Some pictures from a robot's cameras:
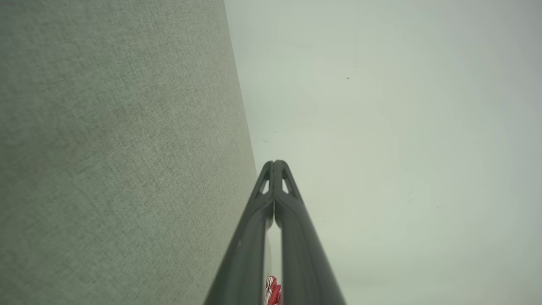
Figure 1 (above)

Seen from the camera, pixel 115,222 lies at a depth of 14.6 centimeters.
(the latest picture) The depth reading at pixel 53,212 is 11.0 centimeters.
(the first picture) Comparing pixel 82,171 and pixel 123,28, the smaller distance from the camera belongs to pixel 82,171.
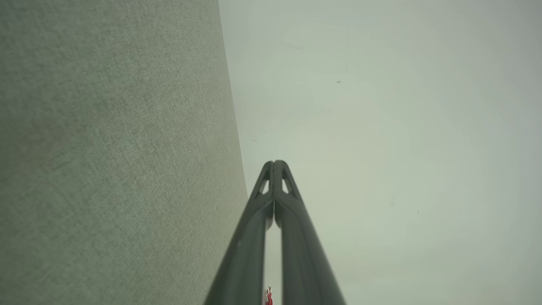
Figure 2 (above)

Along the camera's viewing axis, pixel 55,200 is 11.4 centimeters out.
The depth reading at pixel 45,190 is 11.1 centimeters.
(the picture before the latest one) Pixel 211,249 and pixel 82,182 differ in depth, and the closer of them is pixel 82,182.
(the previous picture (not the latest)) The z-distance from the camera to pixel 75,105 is 12.1 centimeters.
